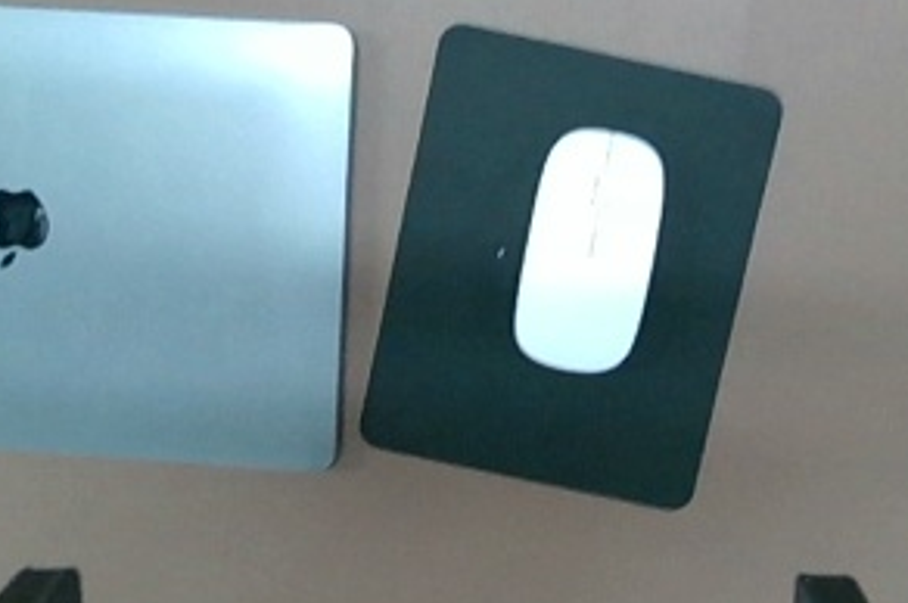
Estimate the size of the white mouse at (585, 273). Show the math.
Actual span ≈ 11.6 cm
Edge pixels: (566, 371), (614, 131)
Span in pixels = √((614 − 566)² + (371 − 131)²) = 245 px
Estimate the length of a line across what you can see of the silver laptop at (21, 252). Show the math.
Actual span ≈ 21.0 cm
Edge pixels: (11, 450), (35, 9)
Span in pixels = √((35 − 11)² + (450 − 9)²) = 442 px
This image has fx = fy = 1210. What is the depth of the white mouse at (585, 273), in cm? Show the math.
Depth = focal length × actual span / span in pixels = 1210 × 11.6 / 245 = 57.3 cm
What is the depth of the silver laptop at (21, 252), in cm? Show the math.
Depth = focal length × actual span / span in pixels = 1210 × 21.0 / 442 = 57.5 cm
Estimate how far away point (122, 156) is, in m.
0.556
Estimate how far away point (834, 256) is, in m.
0.565
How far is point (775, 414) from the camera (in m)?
0.571
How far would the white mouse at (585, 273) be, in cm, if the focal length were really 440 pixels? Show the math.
Depth = focal length × actual span / span in pixels = 440 × 11.6 / 245 = 20.8 cm
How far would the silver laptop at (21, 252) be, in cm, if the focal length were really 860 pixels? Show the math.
Depth = focal length × actual span / span in pixels = 860 × 21.0 / 442 = 40.9 cm
